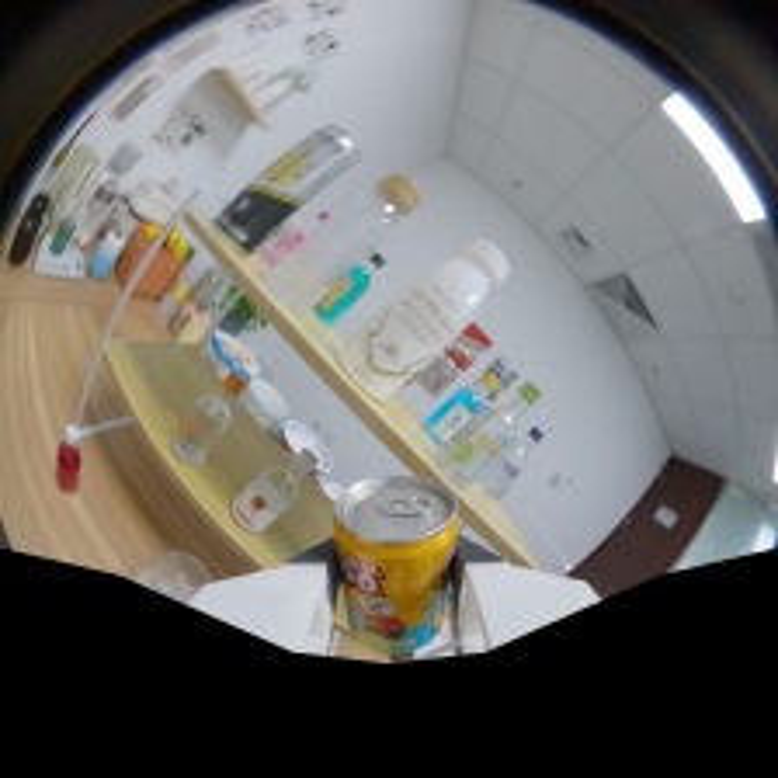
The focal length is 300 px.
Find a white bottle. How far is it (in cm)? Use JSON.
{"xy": [408, 335], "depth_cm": 20.4}
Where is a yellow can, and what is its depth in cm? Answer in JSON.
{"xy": [394, 540], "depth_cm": 9.2}
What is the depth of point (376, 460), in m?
2.082
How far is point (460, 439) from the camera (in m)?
0.221
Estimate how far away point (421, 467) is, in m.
0.197
